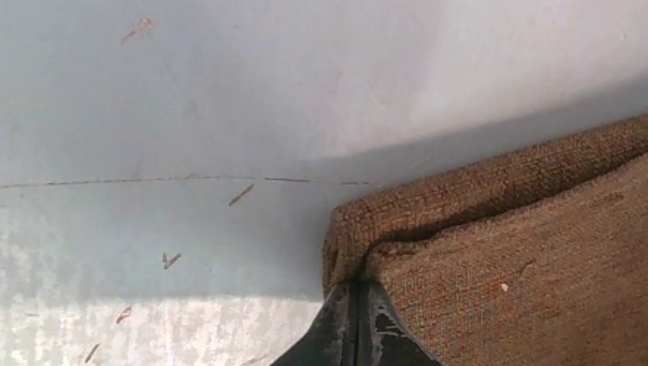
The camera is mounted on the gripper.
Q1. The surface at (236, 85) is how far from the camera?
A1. 11.6 cm.

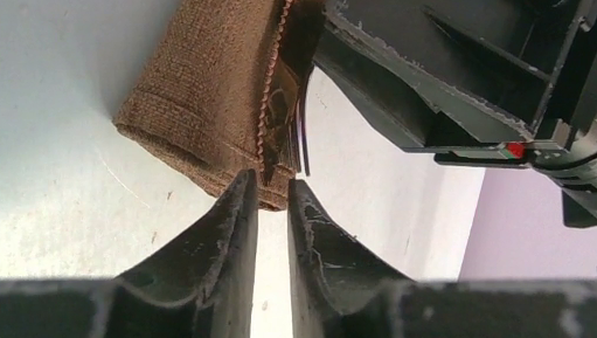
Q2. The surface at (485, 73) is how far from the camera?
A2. 17.5 cm.

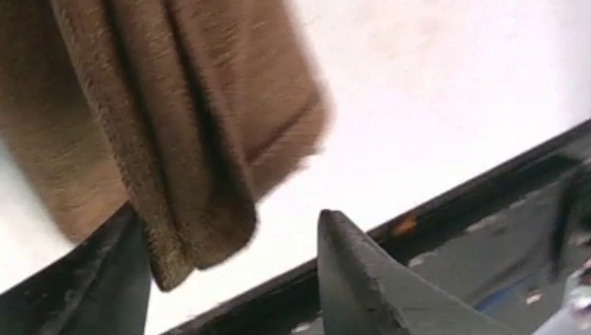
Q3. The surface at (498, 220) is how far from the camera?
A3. 38.5 cm.

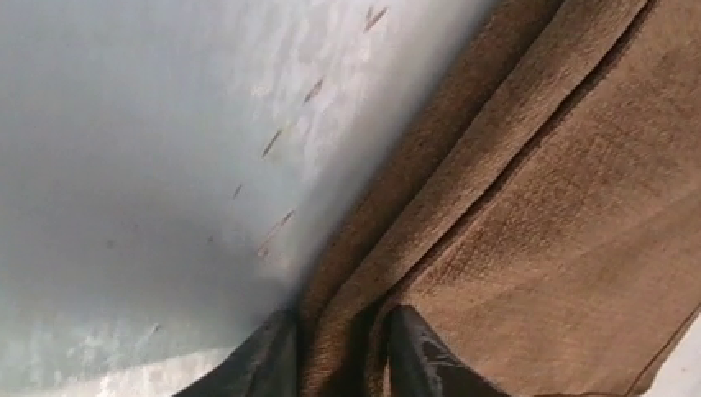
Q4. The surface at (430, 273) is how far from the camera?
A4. 15.0 cm.

